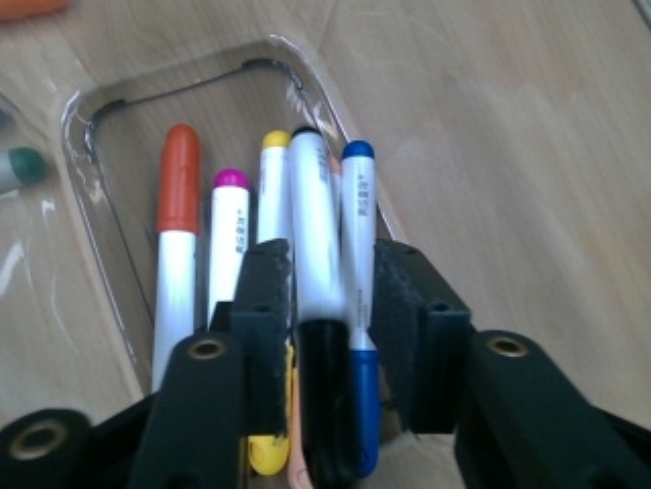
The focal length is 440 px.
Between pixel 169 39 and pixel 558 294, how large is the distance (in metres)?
0.221

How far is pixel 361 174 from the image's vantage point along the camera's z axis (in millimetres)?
188

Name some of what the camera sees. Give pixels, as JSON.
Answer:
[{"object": "black marker", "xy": [316, 231]}]

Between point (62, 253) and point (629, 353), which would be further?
point (629, 353)

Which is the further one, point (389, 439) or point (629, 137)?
point (629, 137)

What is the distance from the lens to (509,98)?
23.5 centimetres

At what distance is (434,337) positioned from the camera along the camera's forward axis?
0.075 metres

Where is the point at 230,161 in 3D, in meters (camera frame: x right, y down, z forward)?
(-0.043, -0.038, 0.200)

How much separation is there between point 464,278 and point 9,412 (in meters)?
0.200

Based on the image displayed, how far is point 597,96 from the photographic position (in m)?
0.245

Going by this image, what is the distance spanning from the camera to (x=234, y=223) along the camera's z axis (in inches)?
6.89

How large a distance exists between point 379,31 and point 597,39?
0.406 feet

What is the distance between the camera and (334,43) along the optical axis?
223 millimetres

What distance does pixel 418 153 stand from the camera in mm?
218

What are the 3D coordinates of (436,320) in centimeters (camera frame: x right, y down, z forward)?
(1.8, 1.3, 7.4)

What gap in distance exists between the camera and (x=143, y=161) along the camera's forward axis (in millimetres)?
193

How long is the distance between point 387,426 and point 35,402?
0.469 ft

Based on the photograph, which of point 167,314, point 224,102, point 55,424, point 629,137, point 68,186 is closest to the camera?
point 55,424
